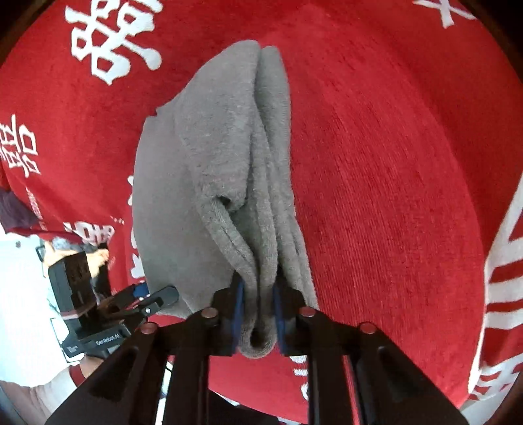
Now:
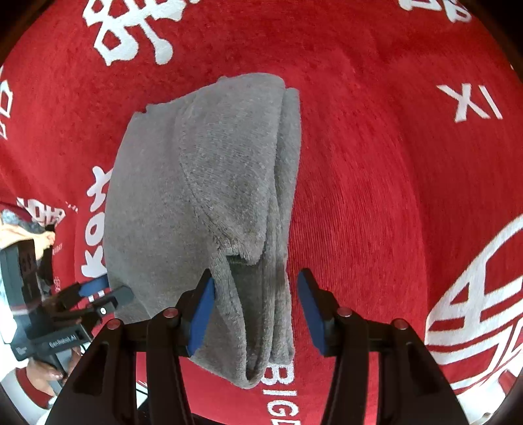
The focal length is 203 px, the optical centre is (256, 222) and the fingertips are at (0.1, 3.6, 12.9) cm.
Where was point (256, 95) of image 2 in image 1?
[229, 58]
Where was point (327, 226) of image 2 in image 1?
[333, 159]
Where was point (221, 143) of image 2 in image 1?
[203, 105]
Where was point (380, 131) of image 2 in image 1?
[371, 58]
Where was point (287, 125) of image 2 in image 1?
[269, 76]
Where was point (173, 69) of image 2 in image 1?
[168, 70]
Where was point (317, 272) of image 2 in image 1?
[331, 212]
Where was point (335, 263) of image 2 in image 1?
[350, 197]
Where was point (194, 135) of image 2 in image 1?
[185, 109]
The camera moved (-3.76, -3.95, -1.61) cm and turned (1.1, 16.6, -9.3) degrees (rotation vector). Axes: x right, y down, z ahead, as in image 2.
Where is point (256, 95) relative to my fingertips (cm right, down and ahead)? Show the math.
Same point in image 1: (229, 58)
Lens distortion: large, but it has little effect on this depth
Without the rotation = (229, 58) rotated by (-1.1, -16.6, 9.3) degrees = (195, 47)
Disparity in x = 195 − 256 = -61 px
Pixels from centre = 195 − 256 = -61 px
Depth = (focal length × move right − pixels from centre × move ahead) / disparity = (203 × (-3.76) − (-61) × (-1.61)) / (-61) = (-763.28 − 98.21) / (-61) = -861.49 / (-61) = 14.1 cm
Right of the camera ≈ 0.0 cm
Down from the camera ≈ -10.2 cm
From the fingertips = (right, down, depth) − fingertips = (0.0, -10.2, 14.1) − (0.1, 3.6, 12.9) = (-0.1, -13.8, 1.2) cm
Between the fingers? no
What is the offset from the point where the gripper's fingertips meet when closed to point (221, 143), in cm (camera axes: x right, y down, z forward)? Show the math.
Same point in image 1: (203, 105)
Lens distortion: large, but it has little effect on this depth
Without the rotation = (203, 105) rotated by (-1.1, -16.6, 9.3) degrees = (157, 84)
Disparity in x = 157 − 221 = -64 px
Pixels from centre = 157 − 256 = -99 px
Depth = (focal length × move right − pixels from centre × move ahead) / disparity = (203 × (-3.76) − (-99) × (-1.61)) / (-64) = (-763.28 − 159.39) / (-64) = -922.67 / (-64) = 14.4 cm
Right of the camera ≈ -2.7 cm
Down from the camera ≈ -5.9 cm
From the fingertips = (right, down, depth) − fingertips = (-2.7, -5.9, 14.4) − (0.1, 3.6, 12.9) = (-2.8, -9.5, 1.5) cm
Between the fingers? no
